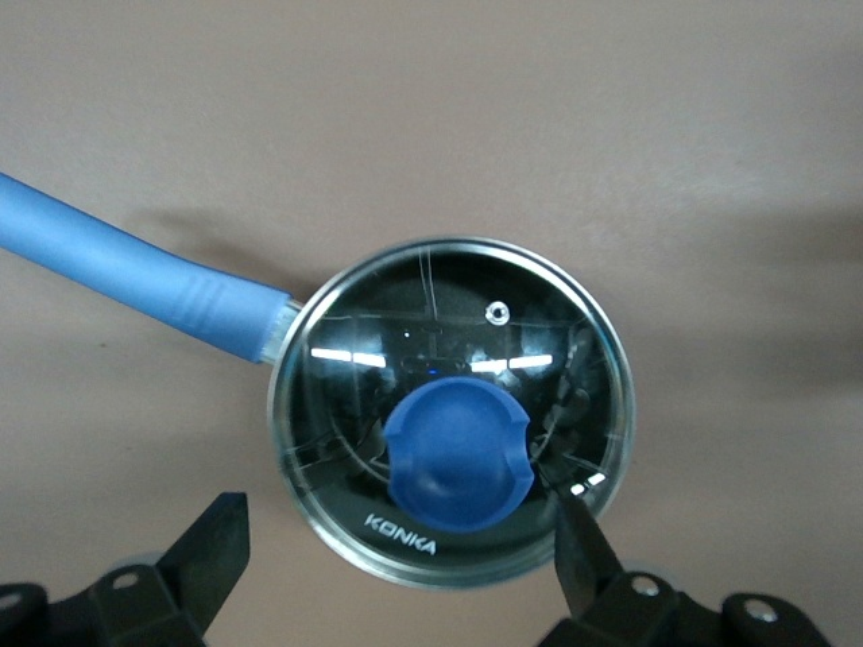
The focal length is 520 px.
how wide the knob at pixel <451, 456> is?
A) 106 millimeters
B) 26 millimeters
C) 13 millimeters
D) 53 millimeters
D
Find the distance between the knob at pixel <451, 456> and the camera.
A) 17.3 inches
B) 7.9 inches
B
